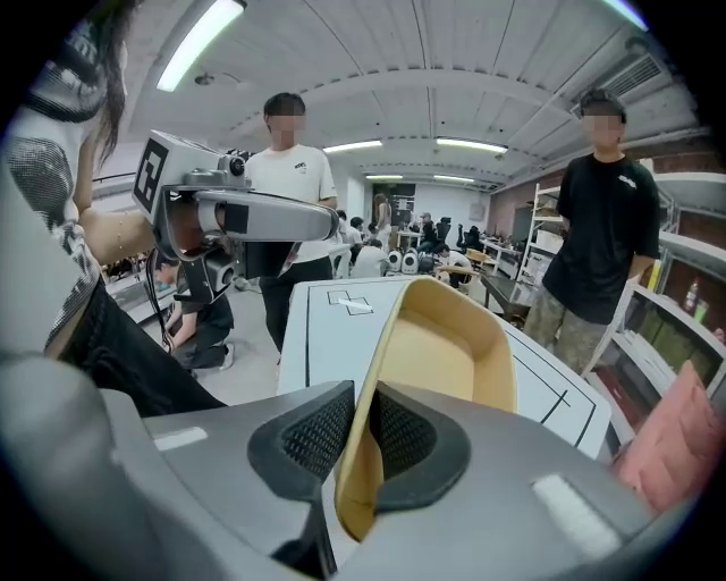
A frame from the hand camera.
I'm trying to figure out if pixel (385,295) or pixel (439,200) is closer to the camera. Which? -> pixel (385,295)
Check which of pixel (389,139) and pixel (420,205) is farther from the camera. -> pixel (420,205)
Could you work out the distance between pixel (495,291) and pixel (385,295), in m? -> 1.05
